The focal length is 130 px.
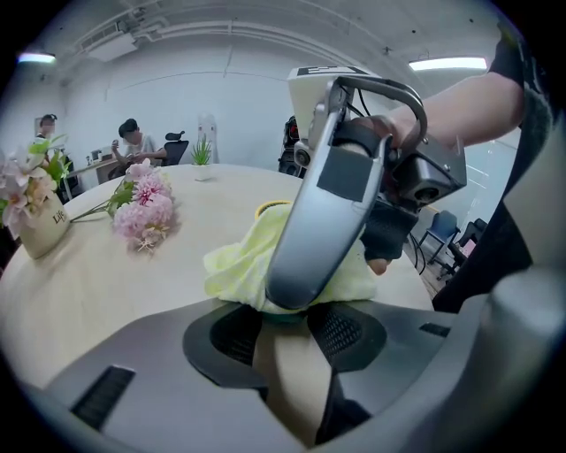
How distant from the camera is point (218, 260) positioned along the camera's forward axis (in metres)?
0.074

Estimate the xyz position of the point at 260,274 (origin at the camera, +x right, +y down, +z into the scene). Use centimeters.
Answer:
(-1.1, 2.5, 6.7)

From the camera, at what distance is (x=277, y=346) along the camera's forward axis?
8.1cm

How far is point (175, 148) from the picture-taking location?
4.826 ft

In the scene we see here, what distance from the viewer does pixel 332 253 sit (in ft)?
0.215

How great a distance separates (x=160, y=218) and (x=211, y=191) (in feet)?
0.559

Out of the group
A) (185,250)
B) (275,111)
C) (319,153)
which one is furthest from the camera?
(275,111)

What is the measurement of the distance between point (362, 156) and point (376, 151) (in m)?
0.022

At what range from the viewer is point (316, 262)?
6.7 centimetres

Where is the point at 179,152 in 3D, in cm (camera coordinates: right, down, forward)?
(-148.6, -107.0, 152.1)

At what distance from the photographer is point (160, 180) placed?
0.558ft

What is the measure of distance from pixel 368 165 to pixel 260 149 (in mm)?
2712

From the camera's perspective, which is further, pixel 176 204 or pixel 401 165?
pixel 176 204

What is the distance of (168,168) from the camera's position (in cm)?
47.7

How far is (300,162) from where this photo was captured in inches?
5.38

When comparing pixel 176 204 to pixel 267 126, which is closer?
pixel 176 204

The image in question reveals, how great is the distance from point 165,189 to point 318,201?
235 mm

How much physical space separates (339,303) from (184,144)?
2461 millimetres

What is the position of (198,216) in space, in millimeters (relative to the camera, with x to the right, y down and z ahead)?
(-140, -17, 202)

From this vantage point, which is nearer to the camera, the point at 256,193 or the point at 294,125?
the point at 256,193

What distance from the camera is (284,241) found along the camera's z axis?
7.0cm

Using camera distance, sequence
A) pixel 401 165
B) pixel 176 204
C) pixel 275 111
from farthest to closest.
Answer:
1. pixel 275 111
2. pixel 176 204
3. pixel 401 165

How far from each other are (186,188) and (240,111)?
2549 millimetres
